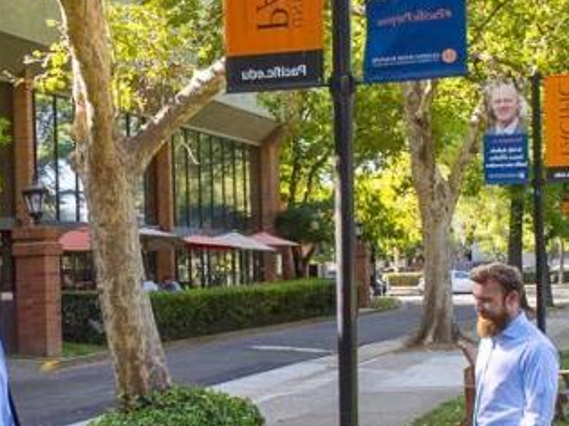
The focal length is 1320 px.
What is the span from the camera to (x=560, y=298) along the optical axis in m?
57.1

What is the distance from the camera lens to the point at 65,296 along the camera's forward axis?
29.5 meters

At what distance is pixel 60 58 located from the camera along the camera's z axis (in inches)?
715

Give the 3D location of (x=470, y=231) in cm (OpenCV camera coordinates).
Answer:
(962, 104, 7083)

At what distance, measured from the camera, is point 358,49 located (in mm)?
23117

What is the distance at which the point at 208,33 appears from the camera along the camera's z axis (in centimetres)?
2077

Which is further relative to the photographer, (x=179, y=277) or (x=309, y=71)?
(x=179, y=277)

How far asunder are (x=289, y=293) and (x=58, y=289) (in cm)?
1405

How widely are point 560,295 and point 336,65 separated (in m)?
53.8

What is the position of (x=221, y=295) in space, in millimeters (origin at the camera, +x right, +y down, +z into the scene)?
(-1665, 2148, 34526)

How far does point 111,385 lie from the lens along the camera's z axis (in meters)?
19.6

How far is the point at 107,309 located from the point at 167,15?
8613 millimetres

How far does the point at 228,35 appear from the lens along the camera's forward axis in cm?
1028

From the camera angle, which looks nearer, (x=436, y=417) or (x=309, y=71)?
(x=309, y=71)

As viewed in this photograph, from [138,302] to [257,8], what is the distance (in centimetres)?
338

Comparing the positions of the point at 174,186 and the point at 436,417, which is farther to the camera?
the point at 174,186

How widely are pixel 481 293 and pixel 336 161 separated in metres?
4.33

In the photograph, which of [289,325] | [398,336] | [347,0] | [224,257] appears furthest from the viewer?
[224,257]

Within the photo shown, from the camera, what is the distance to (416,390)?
17596 mm

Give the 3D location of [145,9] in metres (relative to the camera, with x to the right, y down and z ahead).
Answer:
(-2.07, -3.01, 19.68)

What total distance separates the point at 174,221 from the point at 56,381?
68.5 feet

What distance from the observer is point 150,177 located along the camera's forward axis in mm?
40855

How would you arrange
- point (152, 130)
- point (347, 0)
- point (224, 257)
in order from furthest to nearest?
point (224, 257)
point (152, 130)
point (347, 0)
